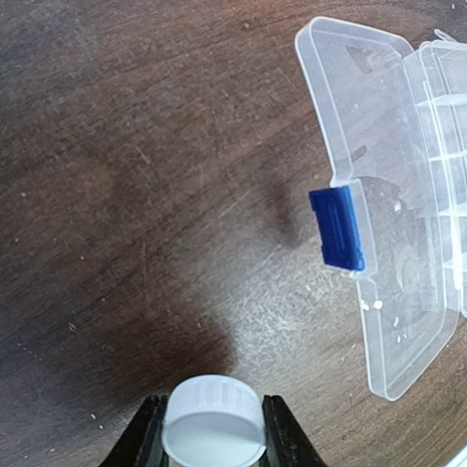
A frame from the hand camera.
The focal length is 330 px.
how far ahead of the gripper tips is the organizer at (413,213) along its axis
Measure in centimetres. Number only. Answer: 5.4
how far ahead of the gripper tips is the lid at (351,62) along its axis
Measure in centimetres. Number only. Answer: 6.8
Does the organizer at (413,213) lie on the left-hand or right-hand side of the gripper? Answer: right
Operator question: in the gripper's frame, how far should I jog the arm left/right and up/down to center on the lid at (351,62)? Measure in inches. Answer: right 2.2, then up 4.2
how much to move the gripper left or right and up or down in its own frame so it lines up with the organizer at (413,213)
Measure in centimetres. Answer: right 8.6, then up 4.8
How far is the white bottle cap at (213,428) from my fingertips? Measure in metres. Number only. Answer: 0.020
